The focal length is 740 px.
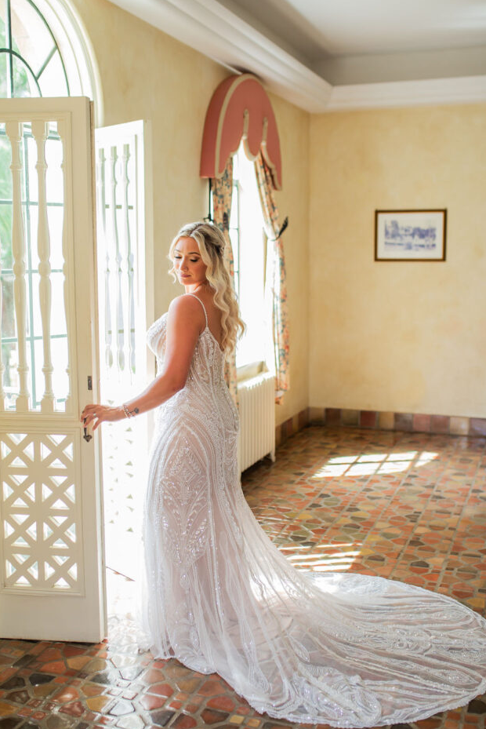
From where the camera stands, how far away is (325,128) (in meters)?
7.77

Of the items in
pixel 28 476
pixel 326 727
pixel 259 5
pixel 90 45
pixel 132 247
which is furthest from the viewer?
pixel 259 5

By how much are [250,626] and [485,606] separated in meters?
1.33

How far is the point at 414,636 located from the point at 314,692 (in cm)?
64

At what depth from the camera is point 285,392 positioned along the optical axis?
23.8ft

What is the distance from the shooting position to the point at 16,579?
343cm

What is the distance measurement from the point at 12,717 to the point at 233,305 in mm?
1874

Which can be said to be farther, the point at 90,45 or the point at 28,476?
the point at 90,45

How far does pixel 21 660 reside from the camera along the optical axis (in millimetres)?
3276

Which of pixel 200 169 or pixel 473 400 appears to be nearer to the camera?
pixel 200 169

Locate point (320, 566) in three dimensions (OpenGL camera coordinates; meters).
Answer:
(0.44, -1.15, -4.23)

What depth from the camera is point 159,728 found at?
9.17ft

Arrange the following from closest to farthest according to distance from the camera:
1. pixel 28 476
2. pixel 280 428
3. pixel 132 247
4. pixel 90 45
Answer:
pixel 28 476
pixel 90 45
pixel 132 247
pixel 280 428

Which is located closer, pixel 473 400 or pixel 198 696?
pixel 198 696

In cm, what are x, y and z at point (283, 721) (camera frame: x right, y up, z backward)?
(15, -135, -283)

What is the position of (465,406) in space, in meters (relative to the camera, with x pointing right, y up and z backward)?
(2.27, -0.43, -7.58)

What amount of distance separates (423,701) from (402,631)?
0.48m

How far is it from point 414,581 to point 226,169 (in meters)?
3.14

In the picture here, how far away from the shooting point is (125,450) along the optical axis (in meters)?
4.25

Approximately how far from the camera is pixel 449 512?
17.1ft

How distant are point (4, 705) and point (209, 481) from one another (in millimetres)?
1190

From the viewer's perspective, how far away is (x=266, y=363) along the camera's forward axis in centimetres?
673

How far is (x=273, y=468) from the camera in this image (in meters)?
6.38
